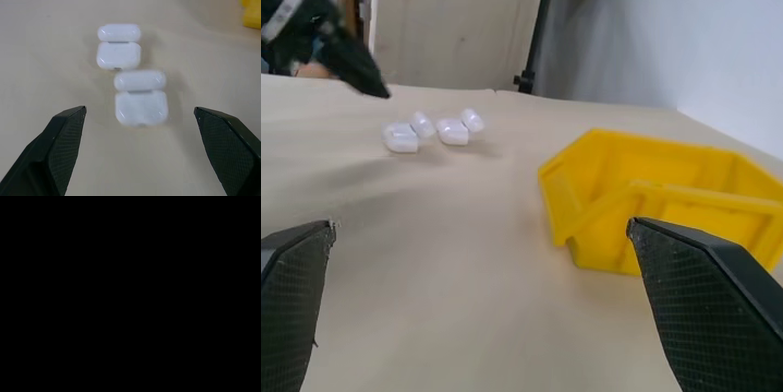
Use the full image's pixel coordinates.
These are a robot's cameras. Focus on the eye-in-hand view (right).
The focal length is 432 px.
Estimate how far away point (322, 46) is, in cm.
37.0
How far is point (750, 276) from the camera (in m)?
0.069
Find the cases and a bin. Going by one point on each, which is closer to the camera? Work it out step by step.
Cases: at (420, 121), depth ~ 53.3 cm
Bin: at (676, 198), depth ~ 29.6 cm
Depths: 29.6 < 53.3
Answer: bin
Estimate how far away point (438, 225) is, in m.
0.361
